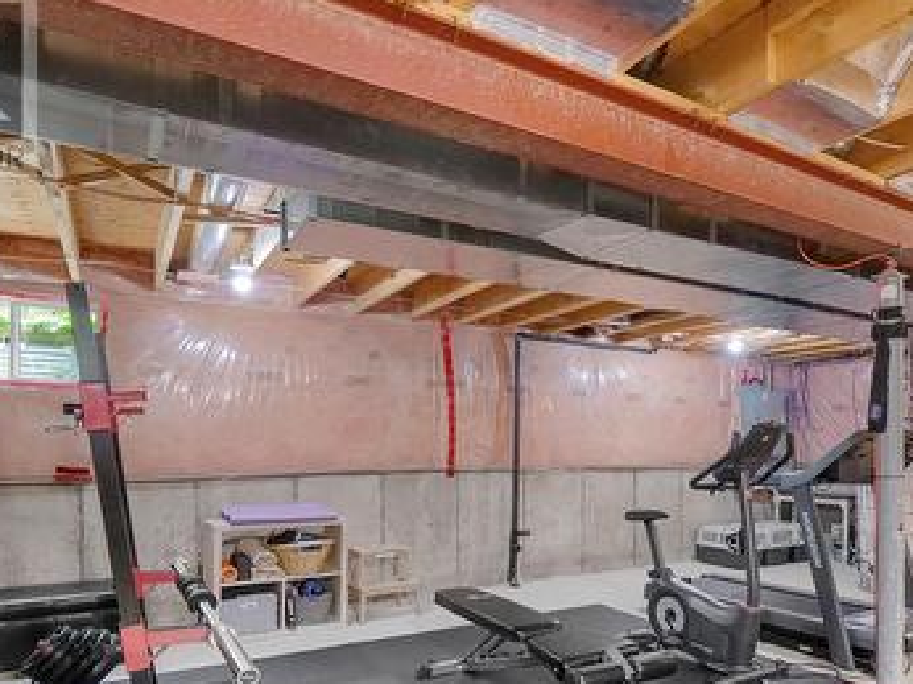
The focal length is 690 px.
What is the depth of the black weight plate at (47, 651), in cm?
305.9
